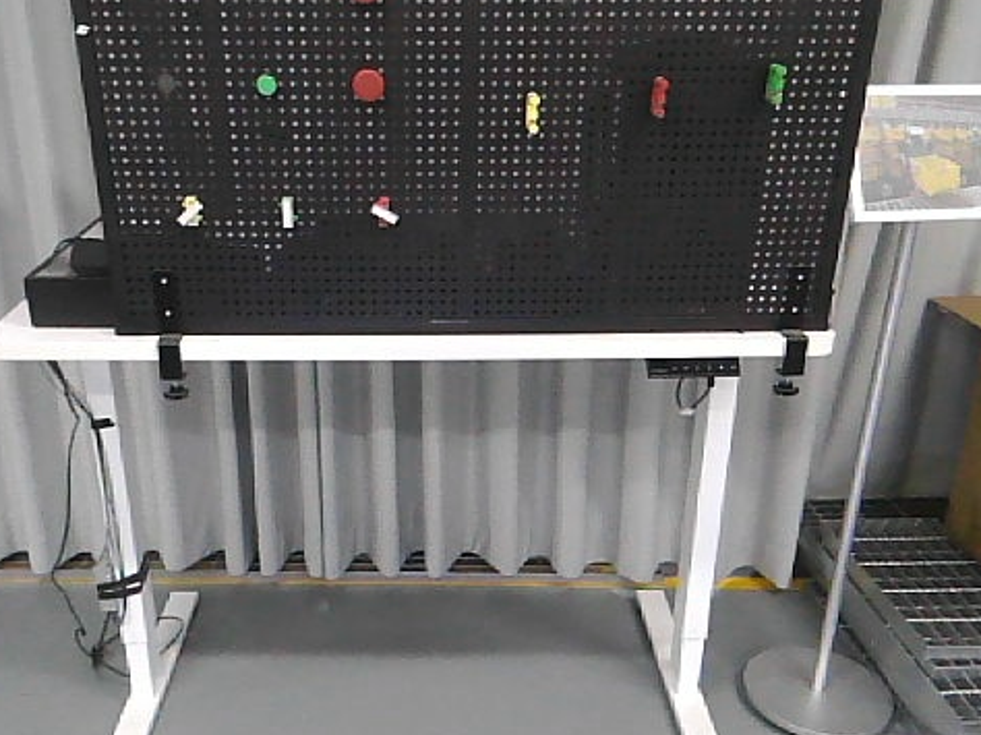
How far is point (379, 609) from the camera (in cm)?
232.5
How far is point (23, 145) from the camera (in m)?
2.09
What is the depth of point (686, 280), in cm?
143.3
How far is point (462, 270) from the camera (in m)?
1.40
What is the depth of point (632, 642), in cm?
218.2
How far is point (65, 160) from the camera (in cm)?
205.9
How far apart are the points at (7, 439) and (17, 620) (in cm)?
42.5
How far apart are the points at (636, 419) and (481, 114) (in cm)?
100.4
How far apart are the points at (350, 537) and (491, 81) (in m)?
1.26
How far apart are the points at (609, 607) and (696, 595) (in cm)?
42.9
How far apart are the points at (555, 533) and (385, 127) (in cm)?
123.8
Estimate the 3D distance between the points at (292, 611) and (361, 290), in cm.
105.2
